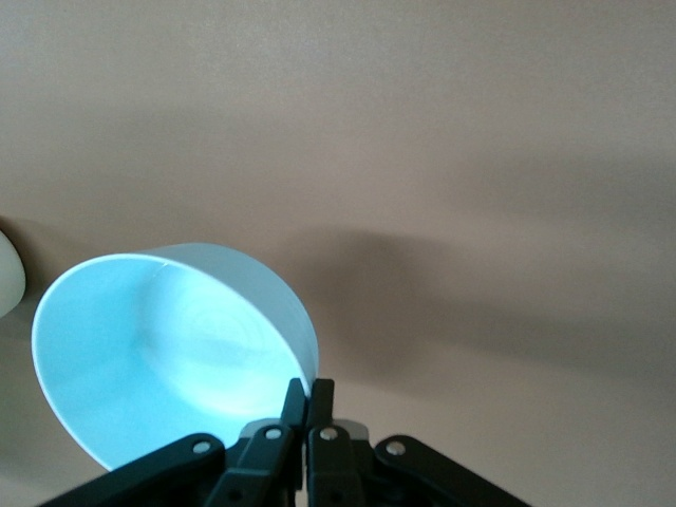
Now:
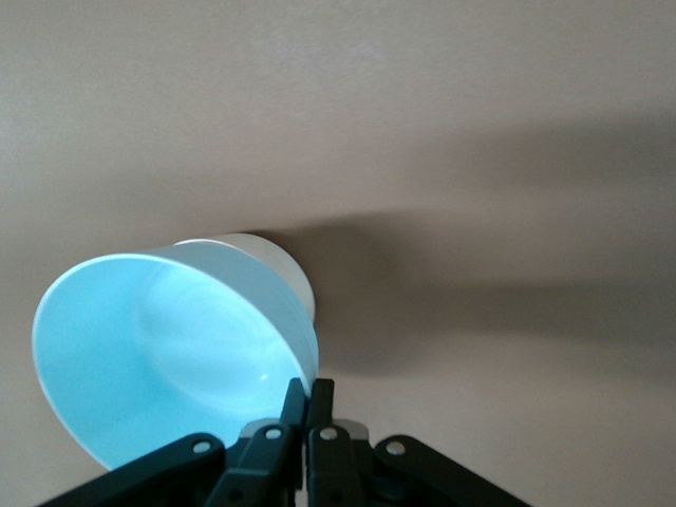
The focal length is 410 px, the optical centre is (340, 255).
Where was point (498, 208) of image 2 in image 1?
[129, 241]
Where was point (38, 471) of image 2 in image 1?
out of view
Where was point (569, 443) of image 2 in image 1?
hidden
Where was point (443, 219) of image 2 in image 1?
[99, 240]
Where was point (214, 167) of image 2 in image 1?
out of view
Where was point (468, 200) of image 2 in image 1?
[112, 231]
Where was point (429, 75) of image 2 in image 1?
[83, 140]
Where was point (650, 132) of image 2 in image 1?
[204, 213]
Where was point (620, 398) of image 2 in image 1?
hidden
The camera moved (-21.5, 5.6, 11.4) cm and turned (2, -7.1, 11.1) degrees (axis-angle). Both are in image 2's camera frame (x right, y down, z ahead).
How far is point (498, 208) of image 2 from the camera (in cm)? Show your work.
Same point in image 1: (129, 241)
Lens distortion: small
With the camera's turn undone = (129, 241) rotated by (-2, 7.1, -11.1) degrees = (192, 290)
Disparity in x = 192 − 498 = -306 px
Pixels from centre = 192 − 340 = -148 px
Depth = (focal length × move right − pixels from centre × move ahead) ÷ disparity = (410 × (-21.5) − (-148) × 11.4) ÷ (-306) = (-8815 − (-1687.2)) ÷ (-306) = -7127.8 ÷ (-306) = 23.3 cm
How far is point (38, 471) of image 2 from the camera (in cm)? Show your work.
Same point in image 1: out of view, so can't triangulate
Depth ≈ 50.1 cm
